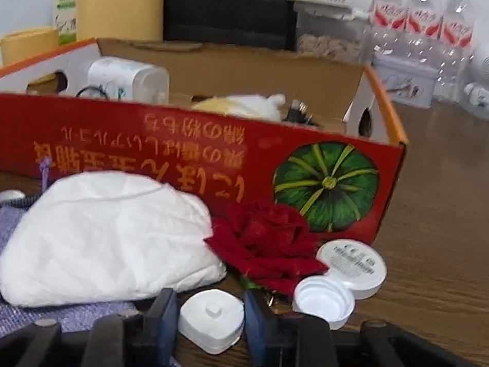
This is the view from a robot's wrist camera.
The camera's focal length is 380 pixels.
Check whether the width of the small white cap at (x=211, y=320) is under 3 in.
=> Yes
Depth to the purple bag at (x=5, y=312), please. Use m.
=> About 0.148 m
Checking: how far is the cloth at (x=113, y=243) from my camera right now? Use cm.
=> About 17.0 cm
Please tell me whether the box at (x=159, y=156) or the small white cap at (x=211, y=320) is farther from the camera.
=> The box
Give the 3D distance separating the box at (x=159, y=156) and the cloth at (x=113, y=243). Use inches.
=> About 2.9 in
